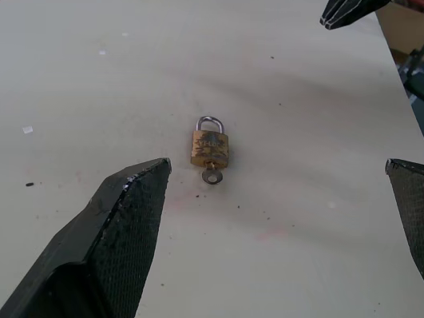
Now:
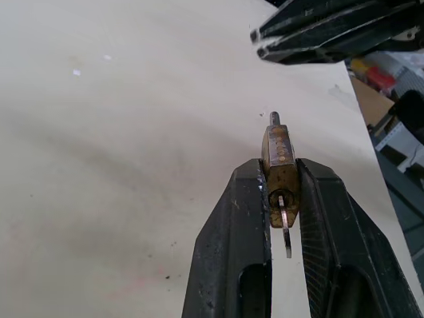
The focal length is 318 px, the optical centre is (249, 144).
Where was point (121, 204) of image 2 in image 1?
[154, 148]
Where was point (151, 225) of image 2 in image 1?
[179, 161]
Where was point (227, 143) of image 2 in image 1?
[240, 87]
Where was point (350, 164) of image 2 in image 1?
[369, 88]
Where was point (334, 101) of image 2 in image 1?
[352, 30]
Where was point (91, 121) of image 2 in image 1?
[120, 89]
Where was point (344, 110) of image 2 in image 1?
[364, 37]
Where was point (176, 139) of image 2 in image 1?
[193, 91]
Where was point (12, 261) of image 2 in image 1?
[81, 194]
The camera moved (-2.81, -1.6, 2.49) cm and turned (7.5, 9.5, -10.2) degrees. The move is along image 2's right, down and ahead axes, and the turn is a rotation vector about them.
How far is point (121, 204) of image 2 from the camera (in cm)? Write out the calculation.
Same point in image 1: (154, 148)
Lens distortion: small
Without the rotation = (154, 148) rotated by (-7.5, -9.5, 10.2) degrees = (89, 168)
Parallax in y = 168 − 204 = -36 px
Pixels from centre = 168 − 144 = 24 px
Depth = (focal length × move down − pixels from centre × move ahead) ÷ parallax = (318 × (-1.6) − 24 × 2.49) ÷ (-36) = (-508.8 − 59.76) ÷ (-36) = -568.56 ÷ (-36) = 15.8 cm
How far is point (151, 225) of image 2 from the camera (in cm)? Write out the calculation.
Same point in image 1: (179, 161)
Lens distortion: small
Without the rotation = (179, 161) rotated by (-7.5, -9.5, 10.2) degrees = (114, 187)
Parallax in y = 187 − 225 = -38 px
Pixels from centre = 187 − 144 = 43 px
Depth = (focal length × move down − pixels from centre × move ahead) ÷ parallax = (318 × (-1.6) − 43 × 2.49) ÷ (-38) = (-508.8 − 107.07) ÷ (-38) = -615.87 ÷ (-38) = 16.2 cm
